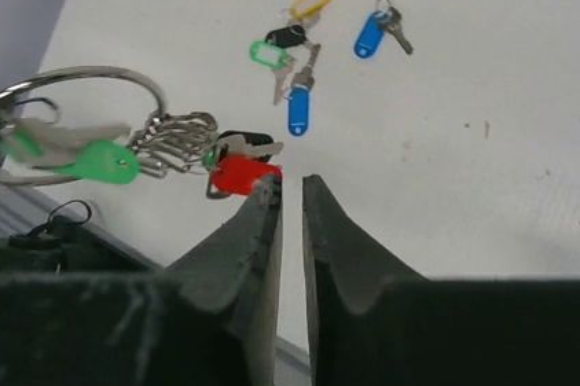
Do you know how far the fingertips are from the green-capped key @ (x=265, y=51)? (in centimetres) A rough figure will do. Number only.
42
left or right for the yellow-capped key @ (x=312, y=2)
right
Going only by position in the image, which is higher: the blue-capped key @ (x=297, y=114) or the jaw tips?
the blue-capped key @ (x=297, y=114)
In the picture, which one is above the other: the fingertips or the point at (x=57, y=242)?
the fingertips
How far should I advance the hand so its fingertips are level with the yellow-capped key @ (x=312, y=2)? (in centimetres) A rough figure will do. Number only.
36
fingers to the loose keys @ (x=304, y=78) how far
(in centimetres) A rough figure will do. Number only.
39
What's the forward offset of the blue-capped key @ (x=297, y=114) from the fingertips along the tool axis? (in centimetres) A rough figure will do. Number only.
26
